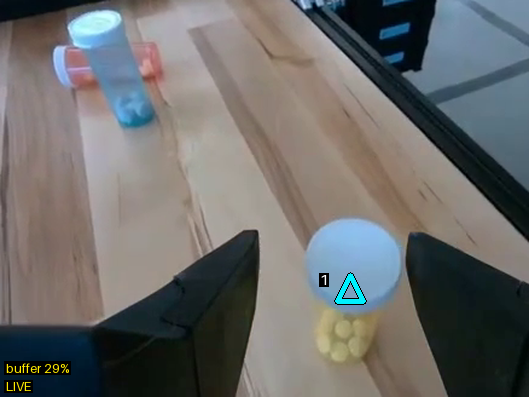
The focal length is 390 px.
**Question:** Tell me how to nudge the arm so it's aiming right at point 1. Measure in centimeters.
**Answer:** 0.2 cm right and 0.6 cm down, roughly.

